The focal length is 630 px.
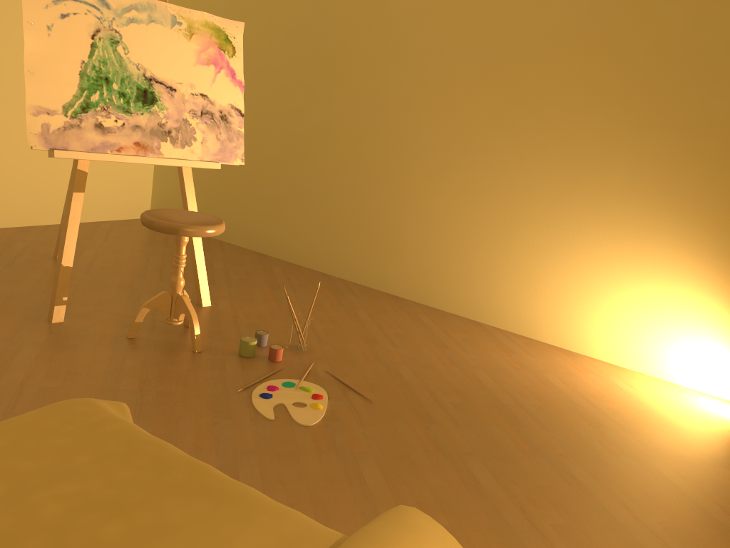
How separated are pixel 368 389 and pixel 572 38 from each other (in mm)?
2197

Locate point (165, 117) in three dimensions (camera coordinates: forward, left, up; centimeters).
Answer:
(297, 94, 73)

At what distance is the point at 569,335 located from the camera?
142 inches

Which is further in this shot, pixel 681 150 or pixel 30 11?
pixel 681 150

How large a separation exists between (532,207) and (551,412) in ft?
4.34

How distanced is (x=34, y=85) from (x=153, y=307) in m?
1.01

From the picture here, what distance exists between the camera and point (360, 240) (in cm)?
420

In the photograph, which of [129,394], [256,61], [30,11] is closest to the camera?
[129,394]

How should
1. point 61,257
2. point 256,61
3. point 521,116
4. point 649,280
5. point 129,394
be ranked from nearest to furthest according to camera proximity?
point 129,394 < point 61,257 < point 649,280 < point 521,116 < point 256,61

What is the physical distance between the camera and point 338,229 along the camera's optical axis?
4275mm

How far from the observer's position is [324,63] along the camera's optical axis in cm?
416

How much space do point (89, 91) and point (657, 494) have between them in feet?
8.98

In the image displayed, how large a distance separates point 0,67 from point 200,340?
2.42m

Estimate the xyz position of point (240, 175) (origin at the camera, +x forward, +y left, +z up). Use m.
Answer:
(4.63, 0.91, 0.72)

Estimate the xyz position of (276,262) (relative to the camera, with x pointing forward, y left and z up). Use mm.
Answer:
(4429, 622, 77)

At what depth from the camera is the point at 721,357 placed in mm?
3234

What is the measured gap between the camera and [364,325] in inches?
135

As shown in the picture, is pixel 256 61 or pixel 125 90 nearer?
pixel 125 90

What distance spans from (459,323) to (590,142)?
1249 mm

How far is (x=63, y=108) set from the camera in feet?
8.67

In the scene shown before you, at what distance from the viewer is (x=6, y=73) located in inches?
153

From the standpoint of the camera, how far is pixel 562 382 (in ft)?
10.2
